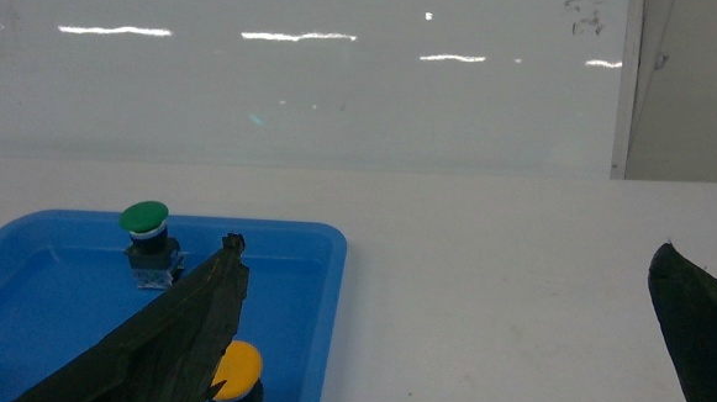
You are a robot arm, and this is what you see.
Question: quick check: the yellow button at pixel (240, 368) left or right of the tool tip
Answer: Pretty sure it's left.

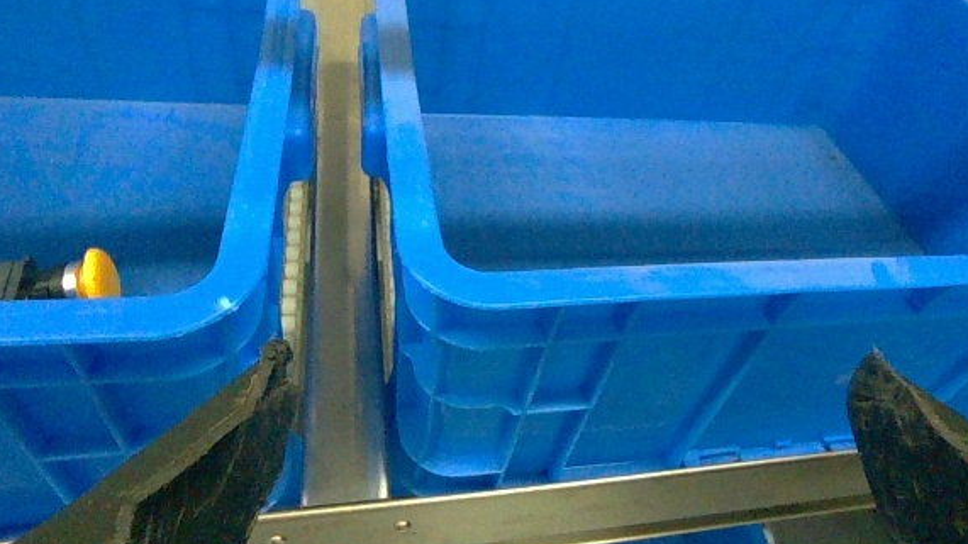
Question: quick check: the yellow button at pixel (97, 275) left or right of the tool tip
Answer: Pretty sure it's left.

